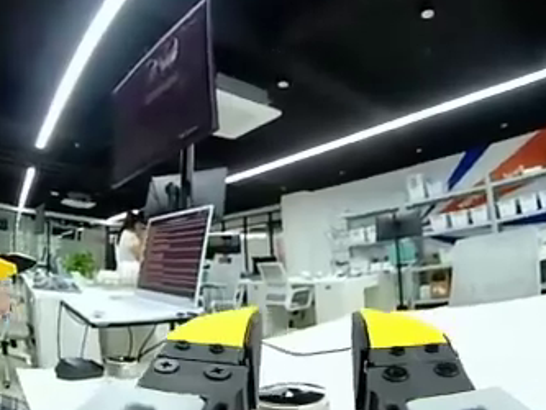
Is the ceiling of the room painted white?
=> No, it is dark.
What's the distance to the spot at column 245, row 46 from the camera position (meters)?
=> 2.86 m.
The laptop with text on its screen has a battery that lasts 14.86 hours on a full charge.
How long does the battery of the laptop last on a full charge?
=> The battery of the laptop lasts 14.86 hours on a full charge.
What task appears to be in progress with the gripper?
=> No particular task is evident, as the gripper appears to be open and holding nothing above a white surface.
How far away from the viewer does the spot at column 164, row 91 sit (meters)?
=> 0.83 m.
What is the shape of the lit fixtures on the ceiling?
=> The lit ceiling fixtures are long, straight and narrow strips.
